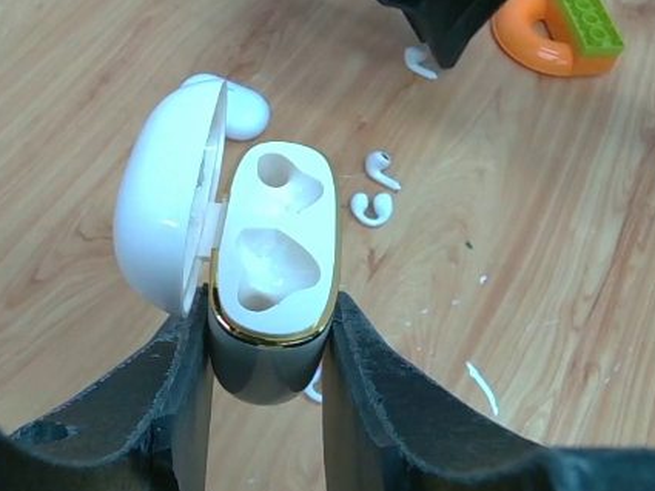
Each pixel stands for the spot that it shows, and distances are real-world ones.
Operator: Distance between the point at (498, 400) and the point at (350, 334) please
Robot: 30.9 cm
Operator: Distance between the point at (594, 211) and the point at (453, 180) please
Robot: 9.9 cm
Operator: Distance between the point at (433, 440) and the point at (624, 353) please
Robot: 39.4 cm
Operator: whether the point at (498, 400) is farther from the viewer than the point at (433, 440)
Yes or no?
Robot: Yes
